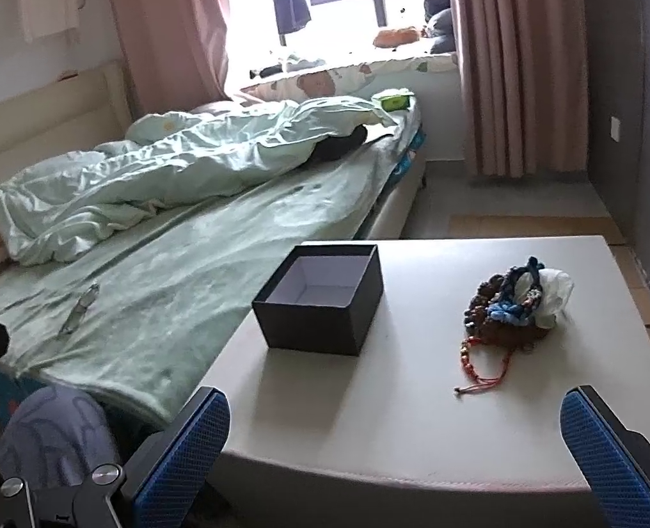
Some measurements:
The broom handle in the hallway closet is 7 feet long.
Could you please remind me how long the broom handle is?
The broom handle is 7 feet long.
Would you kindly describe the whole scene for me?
This is a bedroom with an unmade bed in pale green bedding, and pink curtains hanging beside a bright window. In front is a white surface holding an open black box and a small pile of beaded items. Two gripper fingers with blue textured pads show at the bottom of the view.
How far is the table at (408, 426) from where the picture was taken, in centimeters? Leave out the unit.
27.6
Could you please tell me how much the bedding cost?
Sorry, I can't tell from a photo.
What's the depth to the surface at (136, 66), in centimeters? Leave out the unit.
204.0
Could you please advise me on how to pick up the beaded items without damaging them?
Grip the bundle gently and lift it slowly so that the strings and beads aren't pulled or snagged.
